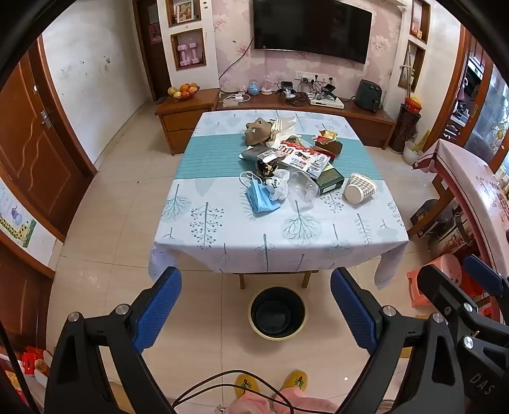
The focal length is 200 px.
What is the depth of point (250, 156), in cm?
52.4
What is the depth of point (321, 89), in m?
1.513
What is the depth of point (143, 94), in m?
2.397
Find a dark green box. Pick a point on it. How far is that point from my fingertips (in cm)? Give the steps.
Where the fingertips would meet: at (253, 267), depth ≈ 13.1 cm
Dark green box: at (331, 182), depth ≈ 48.2 cm
Forward = object depth − fingertip depth = 48.2 − 13.1 = 35.1 cm
Right of the fingertips ≈ 20.4 cm
Down from the fingertips ≈ -12.4 cm
Distance = √(forward² + right² + down²) = √(35.1² + 20.4² + (-12.4)²) = 42.4 cm
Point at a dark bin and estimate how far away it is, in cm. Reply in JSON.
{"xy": [277, 313], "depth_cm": 89.7}
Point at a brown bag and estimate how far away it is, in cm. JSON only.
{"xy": [256, 132], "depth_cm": 58.7}
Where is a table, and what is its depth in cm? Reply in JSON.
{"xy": [222, 236], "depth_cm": 43.3}
